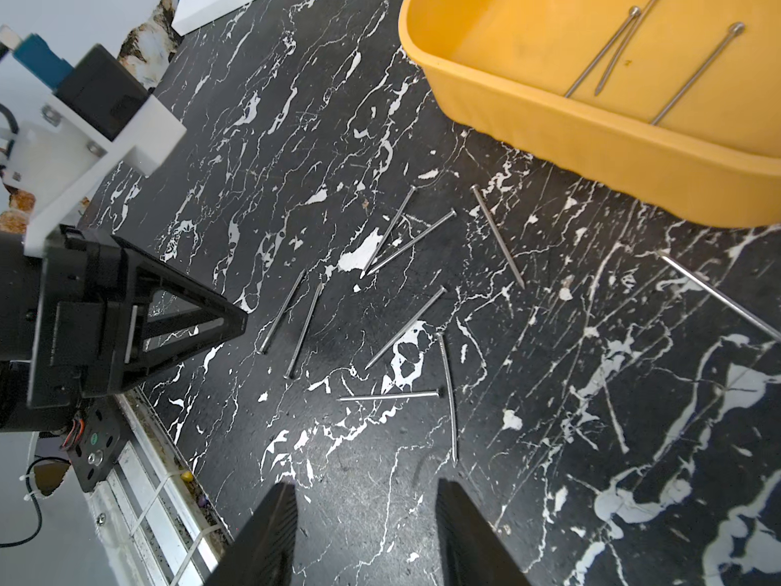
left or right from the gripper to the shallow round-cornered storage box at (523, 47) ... right
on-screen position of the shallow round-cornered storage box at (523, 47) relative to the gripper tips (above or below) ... above
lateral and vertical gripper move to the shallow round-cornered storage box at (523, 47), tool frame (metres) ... right 0.111, up 0.133
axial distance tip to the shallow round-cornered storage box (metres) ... 0.233
